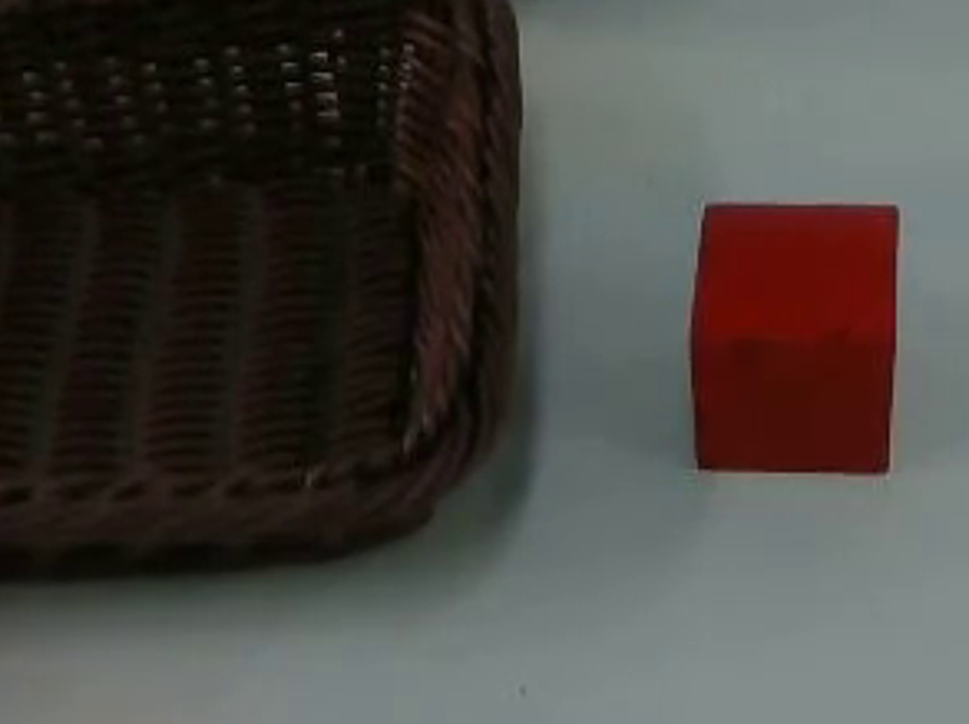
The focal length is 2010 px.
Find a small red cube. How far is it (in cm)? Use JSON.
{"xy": [798, 279], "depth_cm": 48.0}
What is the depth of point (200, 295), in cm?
54.1
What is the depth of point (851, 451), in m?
0.502
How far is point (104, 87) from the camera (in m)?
0.562
